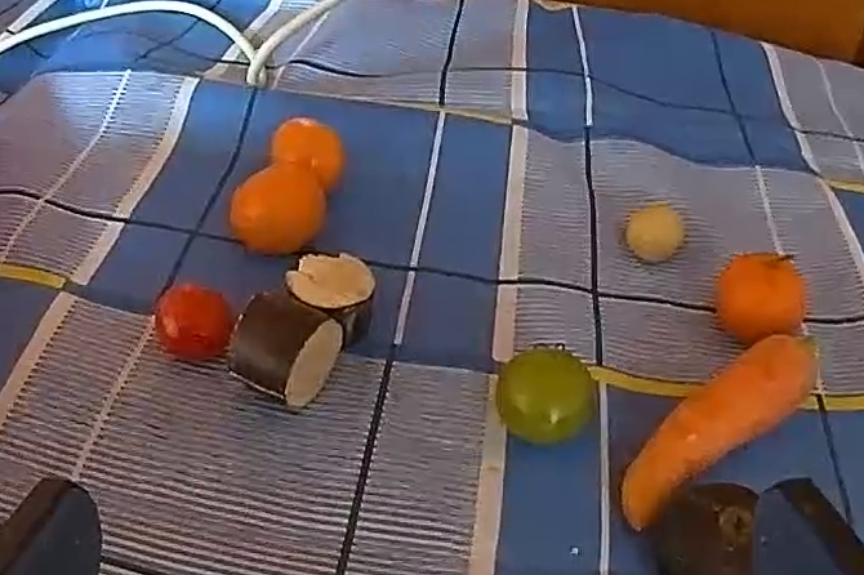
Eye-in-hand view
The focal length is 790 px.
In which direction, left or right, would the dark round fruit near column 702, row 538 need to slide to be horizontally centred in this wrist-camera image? left
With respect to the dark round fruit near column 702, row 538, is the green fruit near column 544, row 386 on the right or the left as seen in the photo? left
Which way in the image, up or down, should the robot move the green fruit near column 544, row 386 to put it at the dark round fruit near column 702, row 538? down
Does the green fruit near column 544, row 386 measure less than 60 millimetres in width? yes
